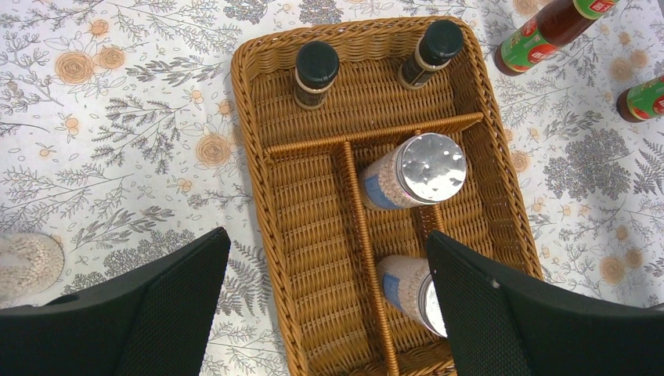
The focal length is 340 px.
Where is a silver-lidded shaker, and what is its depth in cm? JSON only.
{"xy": [416, 176], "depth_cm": 26.7}
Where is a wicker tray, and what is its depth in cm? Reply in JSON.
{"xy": [349, 336], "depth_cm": 39.1}
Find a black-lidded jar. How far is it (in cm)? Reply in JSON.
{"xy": [438, 47], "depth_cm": 33.3}
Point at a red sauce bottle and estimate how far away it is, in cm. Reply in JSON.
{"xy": [568, 16], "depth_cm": 36.3}
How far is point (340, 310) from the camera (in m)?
0.393
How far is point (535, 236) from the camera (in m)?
0.455
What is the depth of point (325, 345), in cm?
38.5
